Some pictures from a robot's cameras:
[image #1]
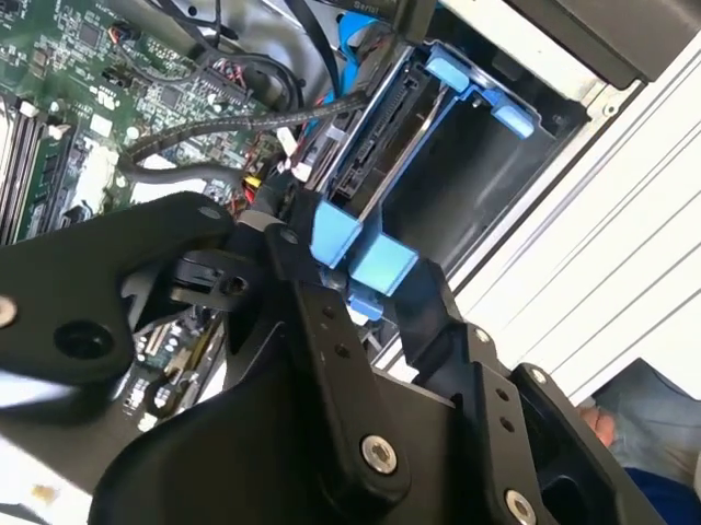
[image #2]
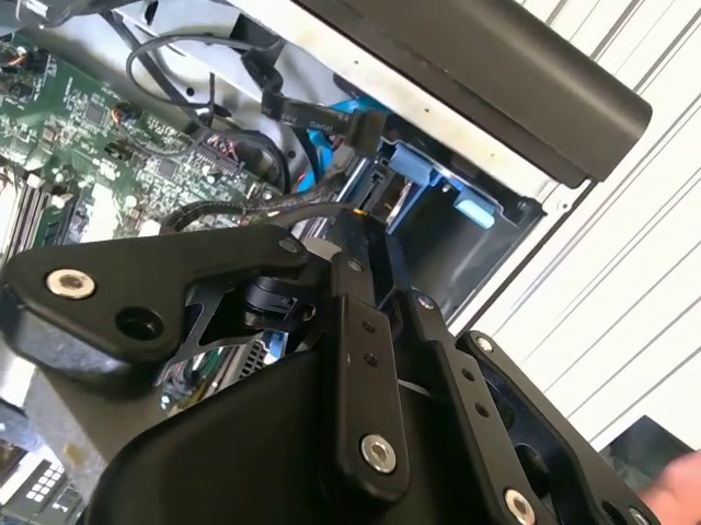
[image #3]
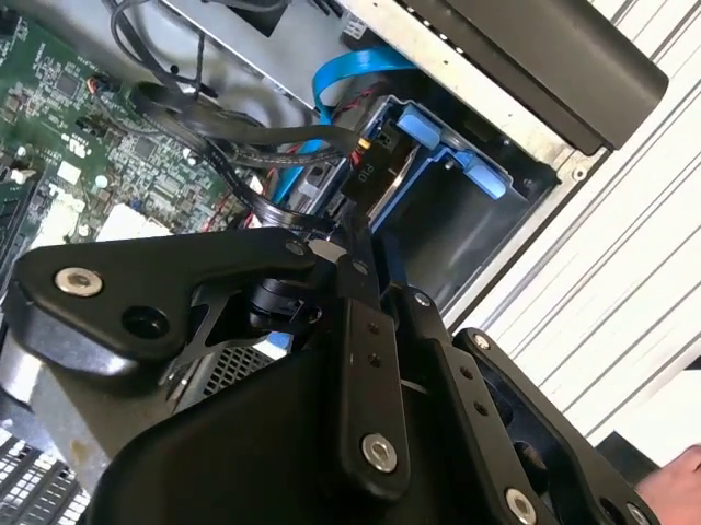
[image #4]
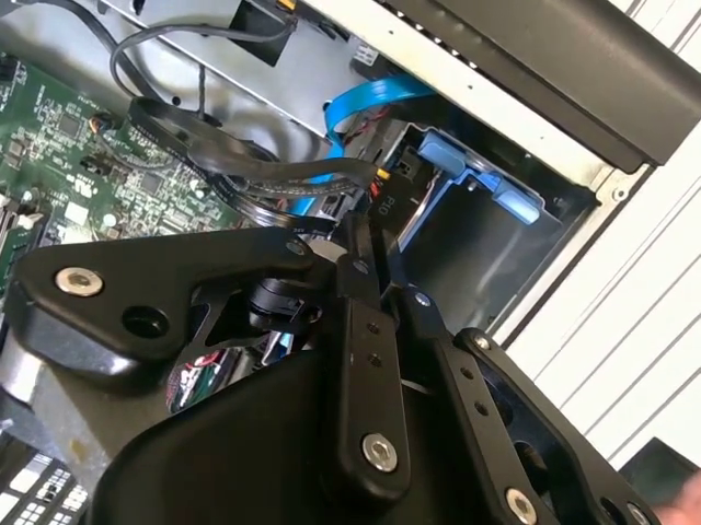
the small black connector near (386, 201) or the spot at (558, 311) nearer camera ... The small black connector near (386, 201).
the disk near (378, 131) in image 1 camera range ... 17.6 cm.
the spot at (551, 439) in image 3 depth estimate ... 9.3 cm.
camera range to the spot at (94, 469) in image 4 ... 6.2 cm.
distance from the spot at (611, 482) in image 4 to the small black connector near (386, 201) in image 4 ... 10.6 cm.
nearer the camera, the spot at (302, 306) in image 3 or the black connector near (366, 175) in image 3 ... The spot at (302, 306) in image 3.
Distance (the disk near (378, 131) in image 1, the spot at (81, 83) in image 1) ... 24.4 cm.
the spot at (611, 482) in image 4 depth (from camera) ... 8.4 cm.
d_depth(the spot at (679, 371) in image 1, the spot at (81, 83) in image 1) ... 27.5 cm.
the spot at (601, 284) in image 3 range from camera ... 34.5 cm.
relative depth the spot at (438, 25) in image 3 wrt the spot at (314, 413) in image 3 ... 6.0 cm.
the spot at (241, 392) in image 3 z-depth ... 7.4 cm.
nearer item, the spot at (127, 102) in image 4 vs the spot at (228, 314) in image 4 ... The spot at (228, 314) in image 4.
